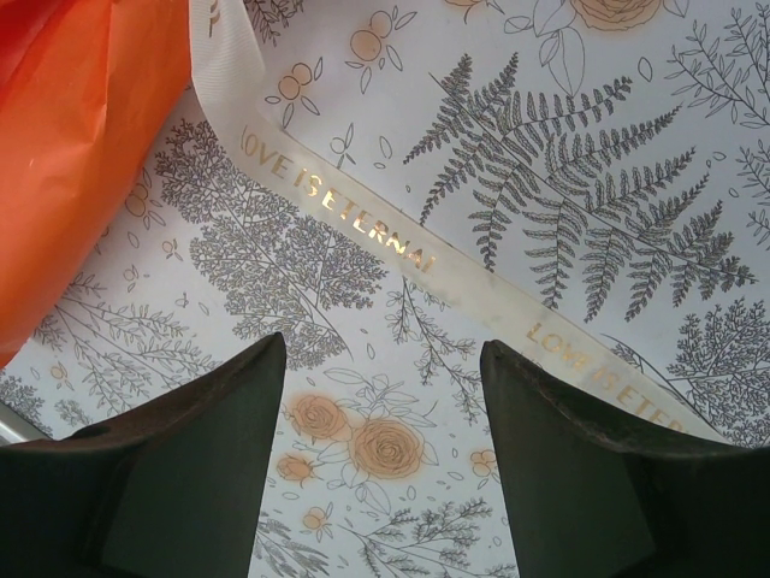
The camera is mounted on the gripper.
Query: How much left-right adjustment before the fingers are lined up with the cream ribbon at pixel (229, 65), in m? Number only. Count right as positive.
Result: -0.049
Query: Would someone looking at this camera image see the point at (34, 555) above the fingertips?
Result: no
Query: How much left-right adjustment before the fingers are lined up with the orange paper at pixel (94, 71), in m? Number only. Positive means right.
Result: -0.095
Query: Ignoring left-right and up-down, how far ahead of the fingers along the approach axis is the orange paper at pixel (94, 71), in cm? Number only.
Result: 7.1
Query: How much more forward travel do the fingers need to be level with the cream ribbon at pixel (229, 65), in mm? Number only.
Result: 69
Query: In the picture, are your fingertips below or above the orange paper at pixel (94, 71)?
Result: below
